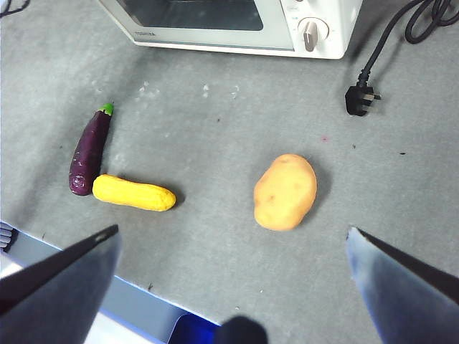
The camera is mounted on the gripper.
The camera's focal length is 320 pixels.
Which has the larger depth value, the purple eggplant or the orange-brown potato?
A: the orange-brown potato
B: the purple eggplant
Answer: B
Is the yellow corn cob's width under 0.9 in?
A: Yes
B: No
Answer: B
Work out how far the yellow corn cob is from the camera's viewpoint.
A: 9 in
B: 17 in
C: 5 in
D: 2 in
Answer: B
